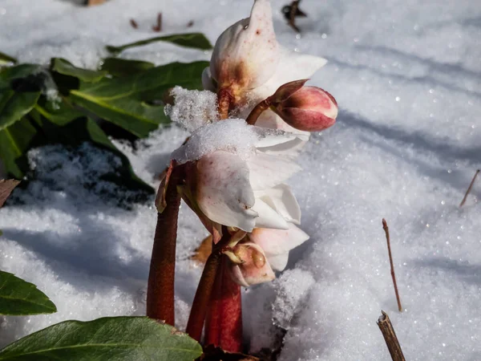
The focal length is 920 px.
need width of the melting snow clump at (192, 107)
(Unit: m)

0.018 metres.

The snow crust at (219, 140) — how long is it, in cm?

2.9 centimetres.

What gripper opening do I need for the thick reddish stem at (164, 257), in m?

0.008 metres.

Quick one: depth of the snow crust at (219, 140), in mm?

305 millimetres.

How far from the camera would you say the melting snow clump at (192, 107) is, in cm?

33.2 centimetres.

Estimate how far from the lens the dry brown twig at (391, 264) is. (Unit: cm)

35.1 centimetres.

